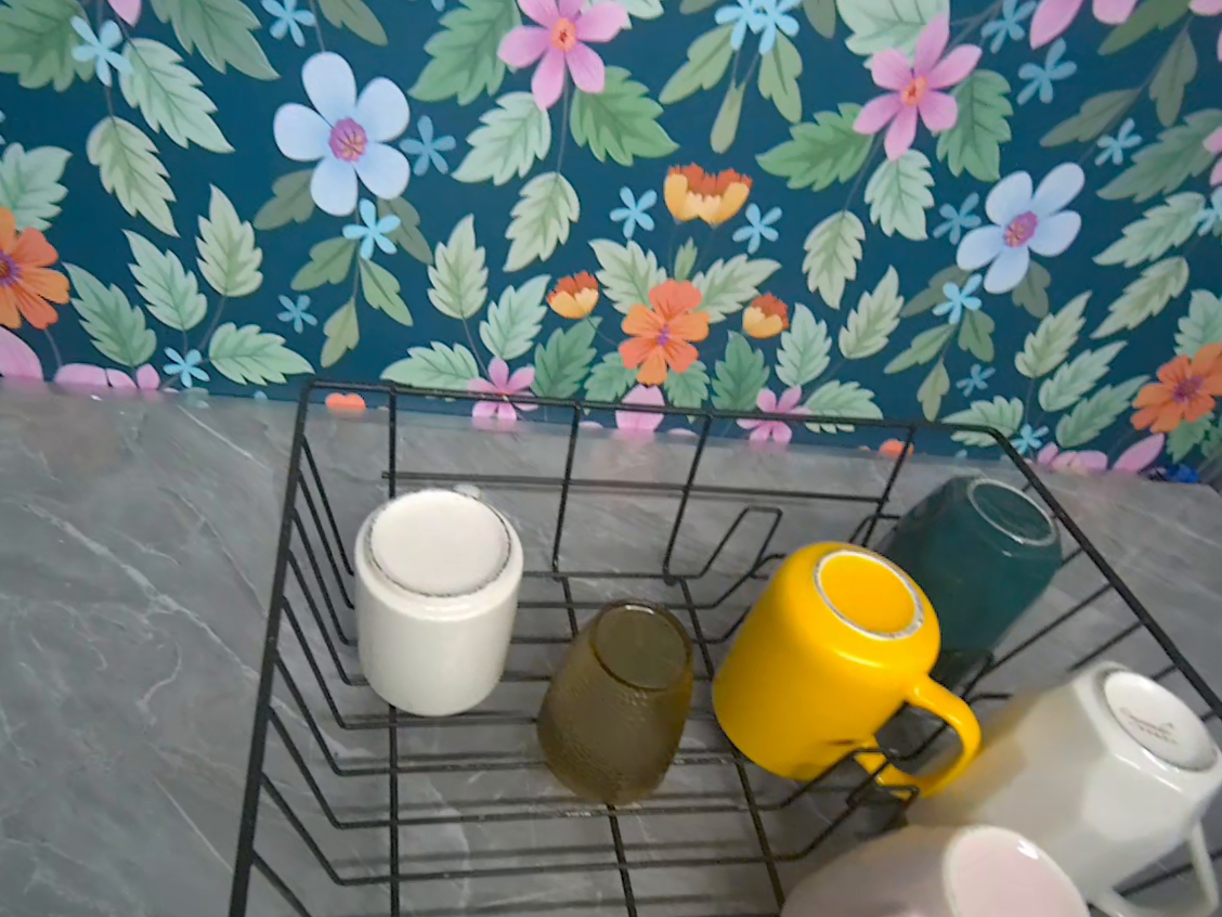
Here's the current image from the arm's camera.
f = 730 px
Tapping the matte cream mug seen at (433,598) on its left side as the camera sees it: will that move the matte cream mug seen at (433,598) away from the dark green mug seen at (967,555)?
no
Wedging a spacer between the matte cream mug seen at (433,598) and the glossy yellow mug seen at (824,657), should it be placed just left or right of the matte cream mug seen at (433,598) in the image?
right
On which side should I place a label so it sits over the faceted white mug seen at (1105,780), left or right?
right
I want a half-size crop that excludes the glossy yellow mug seen at (824,657). Which half do I discard, left or right?
right
